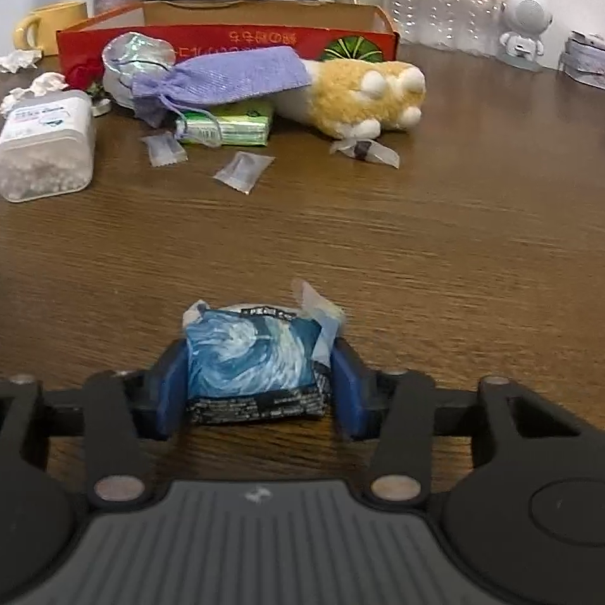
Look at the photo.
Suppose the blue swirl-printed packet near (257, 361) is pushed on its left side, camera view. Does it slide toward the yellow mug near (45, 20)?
no

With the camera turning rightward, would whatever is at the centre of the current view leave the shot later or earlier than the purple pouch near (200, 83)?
later

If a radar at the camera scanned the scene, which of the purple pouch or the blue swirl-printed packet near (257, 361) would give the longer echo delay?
the purple pouch

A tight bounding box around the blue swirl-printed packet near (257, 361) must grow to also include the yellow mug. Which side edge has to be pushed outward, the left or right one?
left

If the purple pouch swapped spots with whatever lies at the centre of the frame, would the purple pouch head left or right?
right

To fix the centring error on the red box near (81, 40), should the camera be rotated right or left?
left

